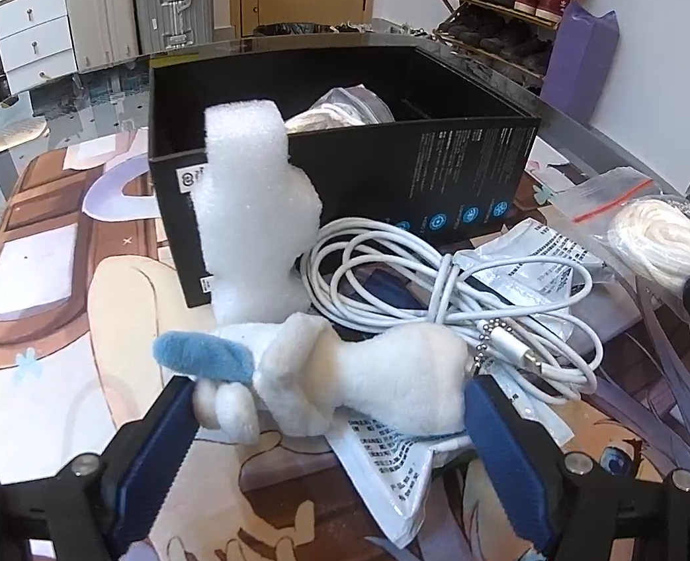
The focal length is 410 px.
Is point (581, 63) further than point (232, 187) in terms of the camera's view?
Yes

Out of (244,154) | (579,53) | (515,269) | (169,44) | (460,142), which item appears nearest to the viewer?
(244,154)

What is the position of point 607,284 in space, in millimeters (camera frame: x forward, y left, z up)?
(204, -155, -3)

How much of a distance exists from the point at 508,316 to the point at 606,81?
1.636m

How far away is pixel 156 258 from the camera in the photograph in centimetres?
18.9

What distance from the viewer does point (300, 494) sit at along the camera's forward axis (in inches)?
4.76

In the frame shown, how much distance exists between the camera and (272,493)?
4.74 inches

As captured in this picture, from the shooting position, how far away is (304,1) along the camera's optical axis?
2051 mm

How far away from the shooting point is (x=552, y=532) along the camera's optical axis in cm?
5.6

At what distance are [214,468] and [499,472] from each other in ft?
0.303

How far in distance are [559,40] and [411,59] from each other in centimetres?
129.1

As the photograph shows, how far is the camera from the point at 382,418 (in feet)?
0.396

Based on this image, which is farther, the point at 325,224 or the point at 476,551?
the point at 325,224

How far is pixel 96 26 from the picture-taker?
1.232 meters

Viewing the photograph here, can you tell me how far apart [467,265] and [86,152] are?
0.285m

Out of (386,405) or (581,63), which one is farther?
(581,63)

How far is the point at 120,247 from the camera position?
0.191 meters

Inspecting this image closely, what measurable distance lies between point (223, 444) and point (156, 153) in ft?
0.345

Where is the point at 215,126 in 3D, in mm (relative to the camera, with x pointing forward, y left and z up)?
(106, 37, 44)

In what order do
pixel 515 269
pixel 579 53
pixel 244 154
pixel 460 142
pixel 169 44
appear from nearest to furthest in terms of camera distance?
pixel 244 154 < pixel 460 142 < pixel 515 269 < pixel 579 53 < pixel 169 44

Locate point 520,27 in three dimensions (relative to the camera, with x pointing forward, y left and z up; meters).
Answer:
(1.368, -0.754, 1.066)

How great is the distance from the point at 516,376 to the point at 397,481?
5.6cm

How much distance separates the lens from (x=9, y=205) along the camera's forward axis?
210 mm
